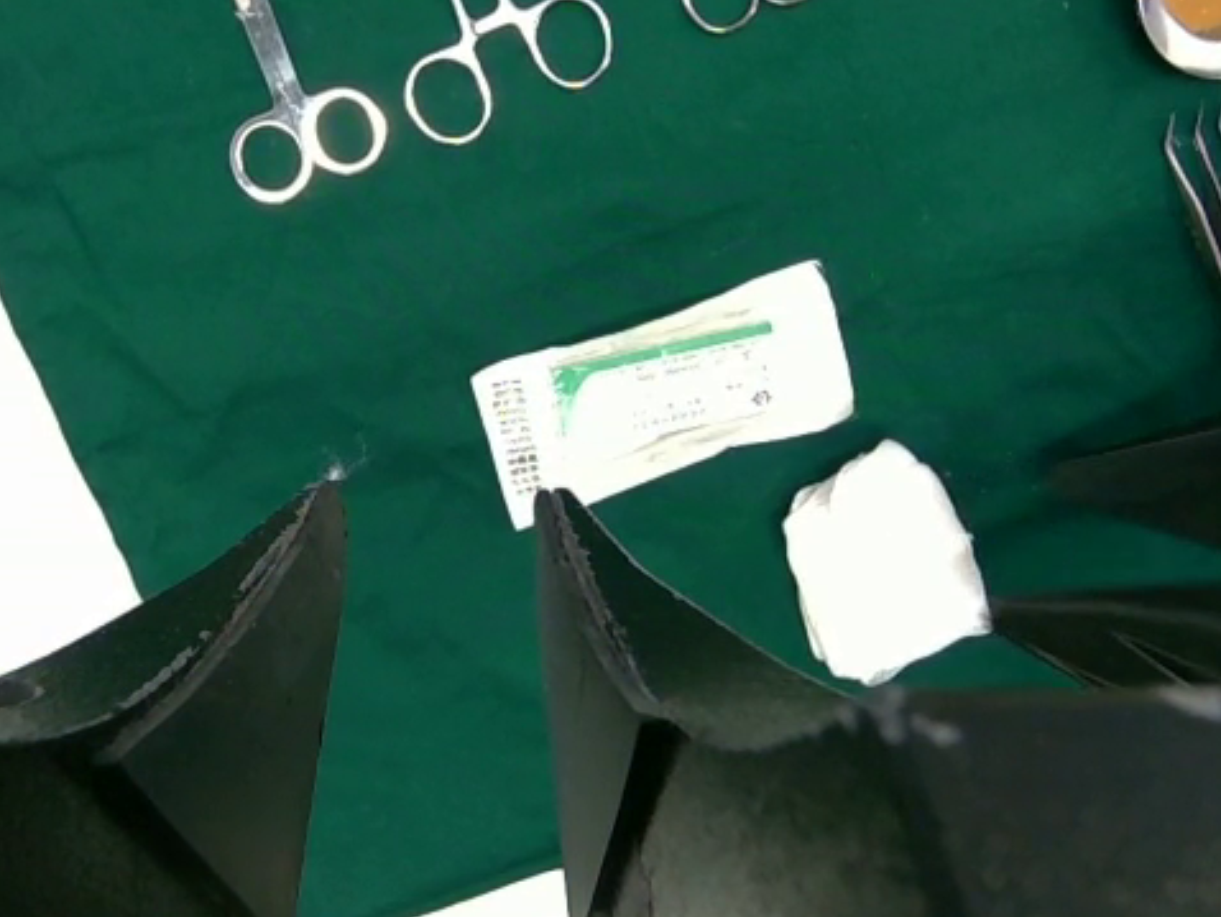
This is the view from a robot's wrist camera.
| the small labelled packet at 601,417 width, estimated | 5.2 cm |
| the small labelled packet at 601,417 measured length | 12.8 cm |
